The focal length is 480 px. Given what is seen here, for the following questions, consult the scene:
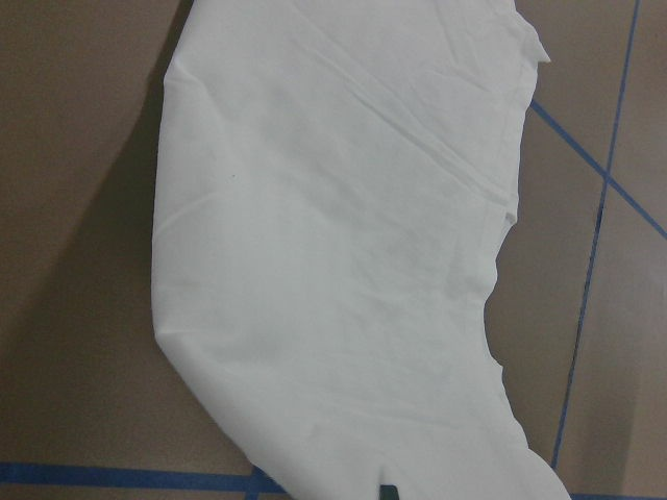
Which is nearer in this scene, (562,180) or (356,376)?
(356,376)

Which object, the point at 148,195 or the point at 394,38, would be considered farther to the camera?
the point at 394,38

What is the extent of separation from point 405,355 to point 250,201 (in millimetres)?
171

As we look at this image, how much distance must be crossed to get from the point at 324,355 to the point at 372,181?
132 millimetres

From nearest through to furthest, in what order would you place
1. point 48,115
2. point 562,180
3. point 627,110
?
1. point 48,115
2. point 562,180
3. point 627,110

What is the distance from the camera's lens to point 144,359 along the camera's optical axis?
26.6 centimetres

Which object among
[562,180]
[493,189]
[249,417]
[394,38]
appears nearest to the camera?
[249,417]

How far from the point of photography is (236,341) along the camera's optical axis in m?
0.28

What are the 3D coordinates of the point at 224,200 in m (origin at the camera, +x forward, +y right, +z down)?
(0.282, -0.064, -0.030)

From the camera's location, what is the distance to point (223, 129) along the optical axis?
0.933ft

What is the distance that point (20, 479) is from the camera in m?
0.23

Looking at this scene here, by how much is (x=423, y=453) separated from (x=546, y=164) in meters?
0.34

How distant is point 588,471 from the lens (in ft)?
1.98

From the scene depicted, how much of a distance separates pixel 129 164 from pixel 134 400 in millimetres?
128

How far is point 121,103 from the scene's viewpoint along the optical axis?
0.835 feet

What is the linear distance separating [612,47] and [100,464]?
709 mm

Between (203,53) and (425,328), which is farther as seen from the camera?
(425,328)

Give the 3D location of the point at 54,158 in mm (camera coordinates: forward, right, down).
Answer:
(236, -136, -46)

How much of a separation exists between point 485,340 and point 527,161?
0.629 feet

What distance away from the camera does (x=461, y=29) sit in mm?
422

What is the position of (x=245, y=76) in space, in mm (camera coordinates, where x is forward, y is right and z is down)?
(294, -54, -107)

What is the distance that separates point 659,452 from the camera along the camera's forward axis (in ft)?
2.47

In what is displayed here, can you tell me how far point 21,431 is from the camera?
0.23 m
